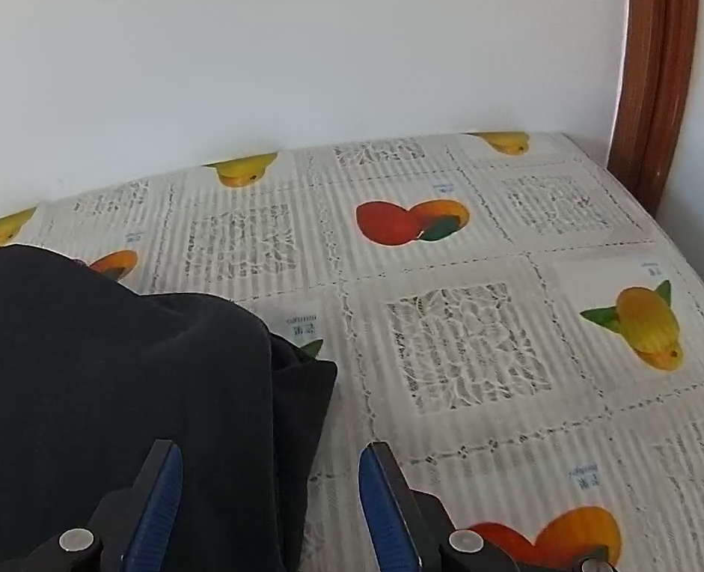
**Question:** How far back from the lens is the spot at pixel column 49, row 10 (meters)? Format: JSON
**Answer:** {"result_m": 0.275}

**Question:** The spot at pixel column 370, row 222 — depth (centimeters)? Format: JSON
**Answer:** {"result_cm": 32.7}

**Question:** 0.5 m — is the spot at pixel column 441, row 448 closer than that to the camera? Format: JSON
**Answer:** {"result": true}

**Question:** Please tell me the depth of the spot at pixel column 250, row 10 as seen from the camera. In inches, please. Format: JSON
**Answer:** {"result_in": 12.8}

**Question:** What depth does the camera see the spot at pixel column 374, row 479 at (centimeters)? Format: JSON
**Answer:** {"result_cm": 9.8}

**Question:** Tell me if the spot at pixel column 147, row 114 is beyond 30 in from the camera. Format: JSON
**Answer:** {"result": false}

